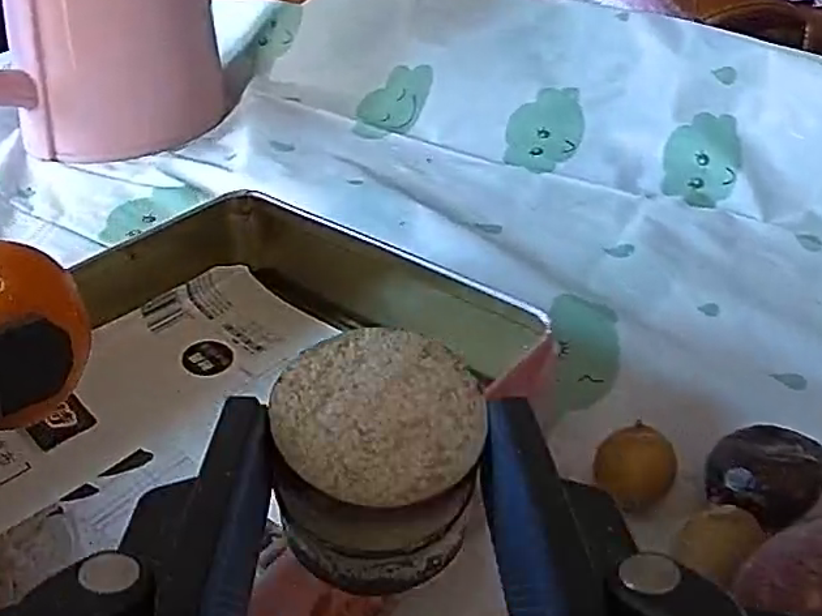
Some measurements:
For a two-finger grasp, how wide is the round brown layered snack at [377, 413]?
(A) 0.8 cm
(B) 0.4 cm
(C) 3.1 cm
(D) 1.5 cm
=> C
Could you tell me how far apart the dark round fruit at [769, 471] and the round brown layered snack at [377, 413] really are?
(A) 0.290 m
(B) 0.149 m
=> B
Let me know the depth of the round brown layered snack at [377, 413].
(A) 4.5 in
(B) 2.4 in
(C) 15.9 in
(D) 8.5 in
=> A
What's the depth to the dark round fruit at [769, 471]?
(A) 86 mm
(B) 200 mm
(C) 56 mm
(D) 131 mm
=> B
